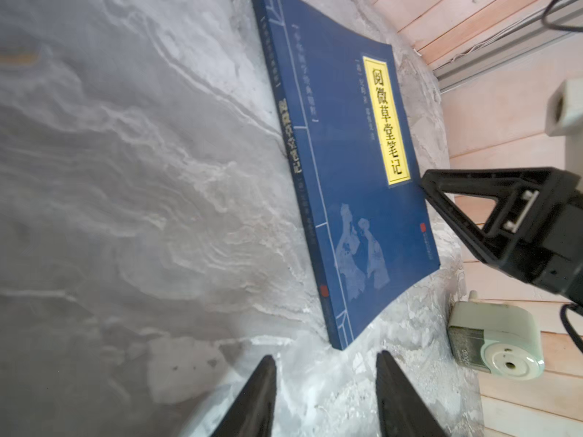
[request] Looking down the gripper's axis, how far ahead of the tips is the small cream sharpener at (492, 331)?
a: 2.2 centimetres b: 3.9 centimetres c: 12.8 centimetres d: 7.1 centimetres
[reply] c
[request] In end-effector terms, how much left/right and up/down until the tool tip points at the navy book at (353, 166)?
a: right: 1.7 centimetres, then down: 4.7 centimetres b: right: 1.7 centimetres, then up: 4.7 centimetres
[reply] b
[request] In this picture, the small cream sharpener at (492, 331) is left of the gripper or right?
a: left b: right
[reply] b
[request] How far ahead, along the approach direction, is the navy book at (353, 166) from the gripper fingers?
a: 3.2 centimetres b: 16.1 centimetres c: 5.5 centimetres d: 9.4 centimetres
[reply] d
